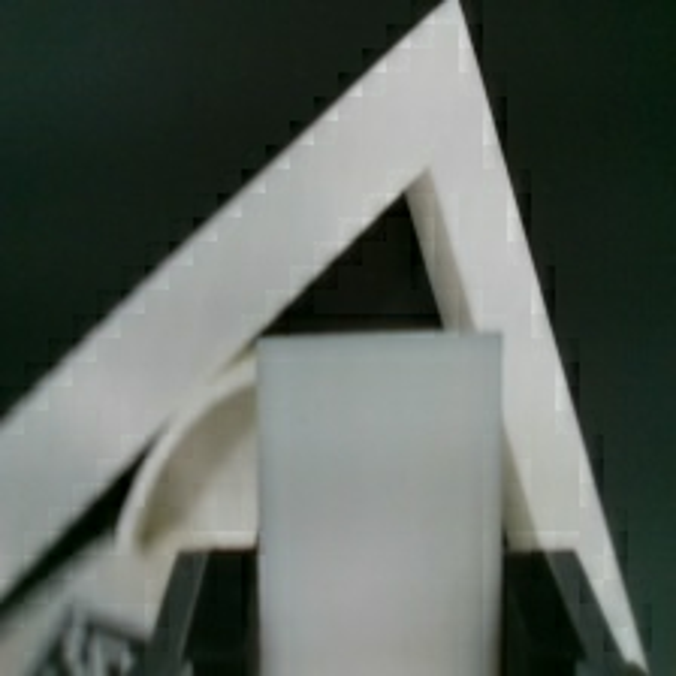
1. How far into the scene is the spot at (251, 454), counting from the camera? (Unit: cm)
15.7 centimetres
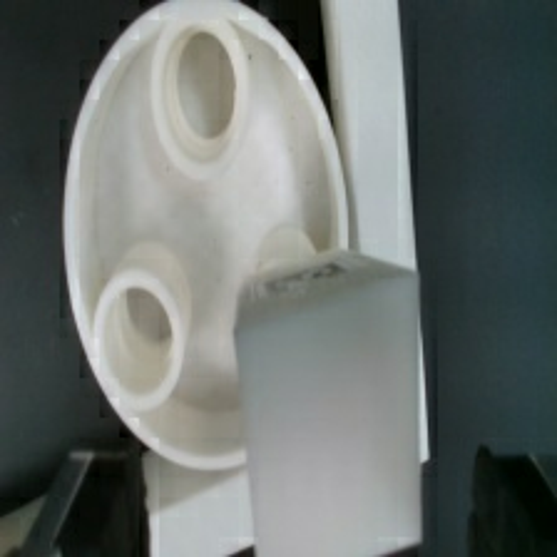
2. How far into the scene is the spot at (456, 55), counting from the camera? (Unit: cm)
16.6 centimetres
